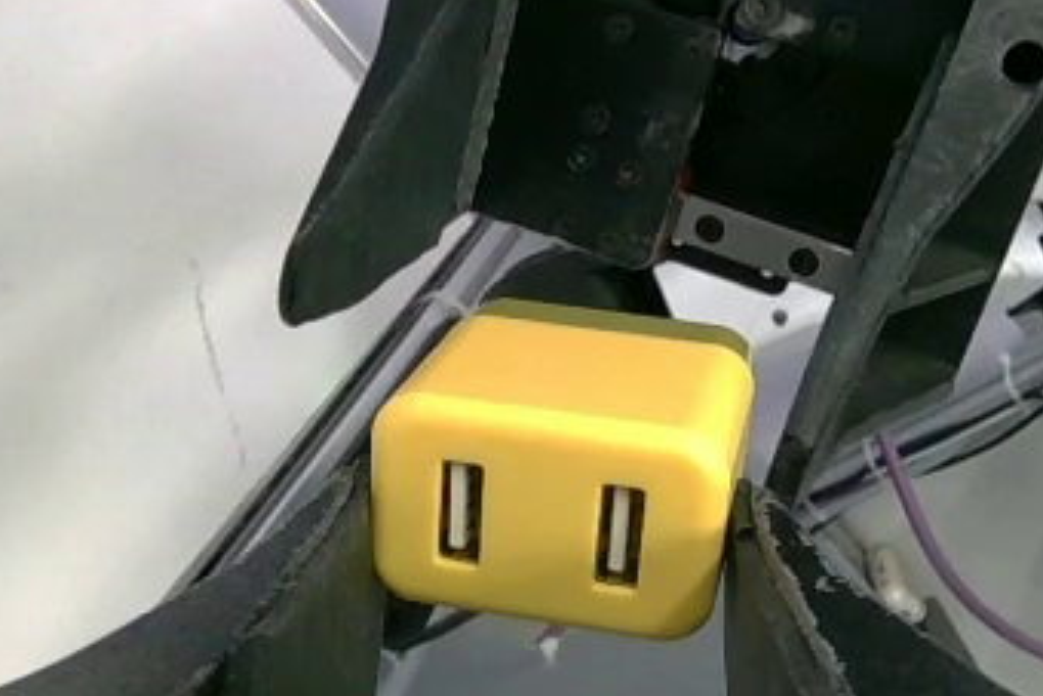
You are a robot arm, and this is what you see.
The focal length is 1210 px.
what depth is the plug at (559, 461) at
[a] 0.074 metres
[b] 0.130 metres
b

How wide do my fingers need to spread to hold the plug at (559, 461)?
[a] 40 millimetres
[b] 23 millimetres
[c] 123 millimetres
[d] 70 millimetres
a

